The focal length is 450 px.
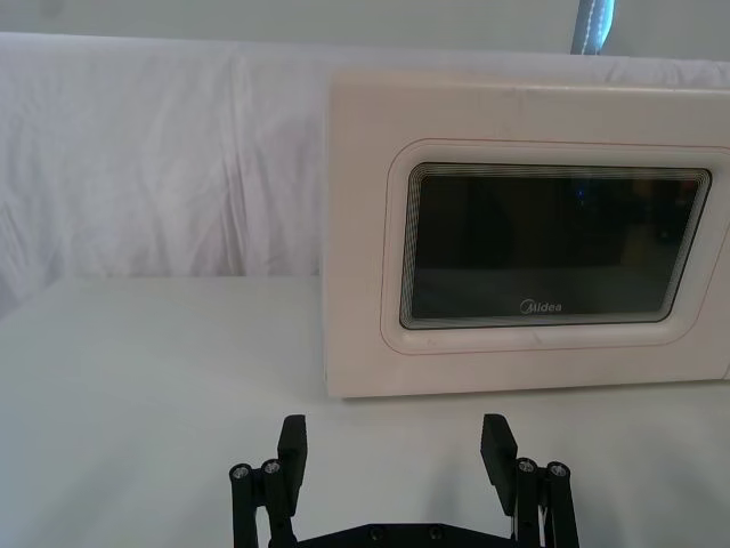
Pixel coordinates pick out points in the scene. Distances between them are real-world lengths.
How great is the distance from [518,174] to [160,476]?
1.054 ft

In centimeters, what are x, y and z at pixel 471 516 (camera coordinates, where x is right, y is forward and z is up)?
(6.5, 28.2, -15.2)

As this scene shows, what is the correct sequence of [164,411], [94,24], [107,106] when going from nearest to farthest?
1. [164,411]
2. [107,106]
3. [94,24]

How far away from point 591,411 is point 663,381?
8.1cm

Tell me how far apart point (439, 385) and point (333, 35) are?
70.0 cm

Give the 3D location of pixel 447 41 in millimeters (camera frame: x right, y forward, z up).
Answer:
(147, 833, 432)

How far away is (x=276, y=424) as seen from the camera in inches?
14.11

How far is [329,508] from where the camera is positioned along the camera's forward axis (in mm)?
287

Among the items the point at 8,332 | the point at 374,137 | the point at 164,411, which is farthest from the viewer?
the point at 8,332

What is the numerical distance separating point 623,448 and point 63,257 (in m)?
0.736

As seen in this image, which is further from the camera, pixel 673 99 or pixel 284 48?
pixel 284 48

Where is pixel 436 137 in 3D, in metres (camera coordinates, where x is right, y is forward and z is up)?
(0.043, 0.286, 0.087)

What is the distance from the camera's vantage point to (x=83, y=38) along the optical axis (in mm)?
581

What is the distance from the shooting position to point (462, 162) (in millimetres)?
296

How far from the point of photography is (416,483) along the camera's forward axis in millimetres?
306

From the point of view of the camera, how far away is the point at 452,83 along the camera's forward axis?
276mm

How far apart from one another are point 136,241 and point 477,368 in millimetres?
538

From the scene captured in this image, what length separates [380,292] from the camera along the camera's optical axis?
326mm

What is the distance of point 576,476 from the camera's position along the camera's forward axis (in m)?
0.309

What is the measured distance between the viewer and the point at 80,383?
40.2cm

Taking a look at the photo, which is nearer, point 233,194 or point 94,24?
point 233,194

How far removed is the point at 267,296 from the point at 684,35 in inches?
36.64

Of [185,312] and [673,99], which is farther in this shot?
[185,312]
